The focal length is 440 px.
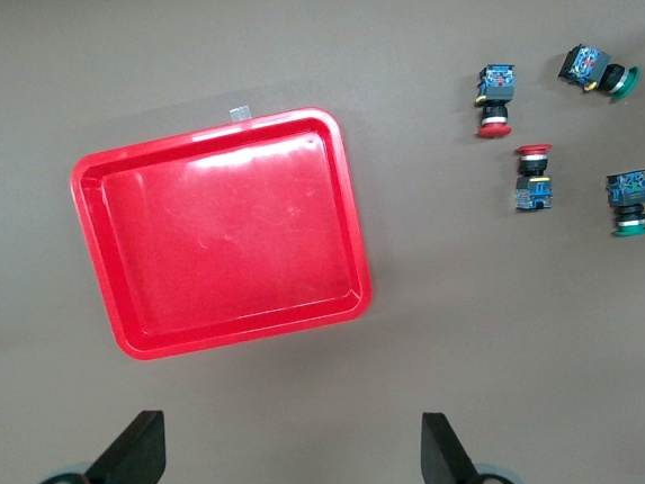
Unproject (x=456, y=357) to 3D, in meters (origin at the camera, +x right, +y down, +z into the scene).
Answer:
(0.181, 0.156, 0.583)

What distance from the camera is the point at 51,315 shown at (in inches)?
22.55

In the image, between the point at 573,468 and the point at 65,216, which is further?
the point at 573,468

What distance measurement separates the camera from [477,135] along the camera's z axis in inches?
21.53

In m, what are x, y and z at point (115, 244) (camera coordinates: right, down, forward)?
(-0.265, 0.004, 0.556)

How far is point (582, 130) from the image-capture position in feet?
1.795

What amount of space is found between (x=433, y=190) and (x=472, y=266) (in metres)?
0.111

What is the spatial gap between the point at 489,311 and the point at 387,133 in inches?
10.55

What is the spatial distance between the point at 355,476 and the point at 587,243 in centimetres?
44.7

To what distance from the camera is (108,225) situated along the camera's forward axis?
1.808 ft

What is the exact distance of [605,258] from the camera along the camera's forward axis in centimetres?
56.7

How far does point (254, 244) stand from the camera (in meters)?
0.559

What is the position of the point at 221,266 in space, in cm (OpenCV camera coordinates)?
(-13.1, 3.2, 56.2)

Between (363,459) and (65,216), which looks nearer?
(65,216)

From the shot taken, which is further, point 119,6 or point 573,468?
point 573,468

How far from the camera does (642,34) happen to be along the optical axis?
0.533 meters

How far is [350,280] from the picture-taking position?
0.566m

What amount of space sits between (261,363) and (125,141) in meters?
0.334

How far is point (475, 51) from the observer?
1.753 ft

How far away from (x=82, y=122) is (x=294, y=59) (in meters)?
0.273

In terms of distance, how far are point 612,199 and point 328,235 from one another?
0.360 metres
